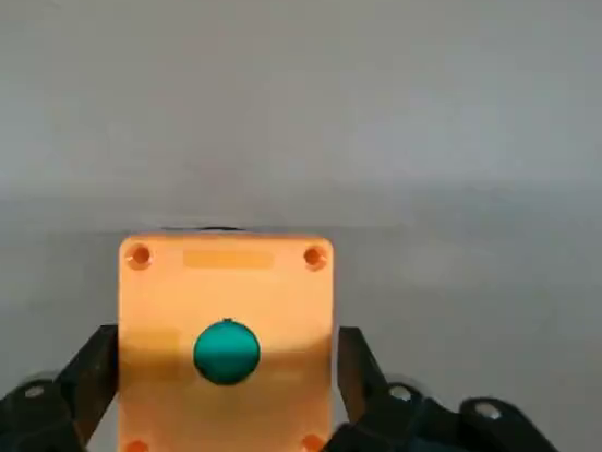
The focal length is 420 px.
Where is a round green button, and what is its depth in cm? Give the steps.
Pixel: (227, 347)
Edges: (203, 376), (249, 329)
Apparent size = sqrt((249 - 203)**2 + (376 - 329)**2) = 66 px
Real size ~ 2.1 cm
Distance = focal length * real size / apparent size = 420 * 2.1 / 66 = 13.4 cm
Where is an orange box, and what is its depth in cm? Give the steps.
Pixel: (254, 289)
Edges: (119, 344), (330, 344)
Apparent size = 330 - 119 = 211 px
Real size ~ 6.9 cm
Distance = focal length * real size / apparent size = 420 * 6.9 / 211 = 13.7 cm
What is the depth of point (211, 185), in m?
0.210
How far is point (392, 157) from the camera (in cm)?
21.6
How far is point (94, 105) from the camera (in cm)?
20.5
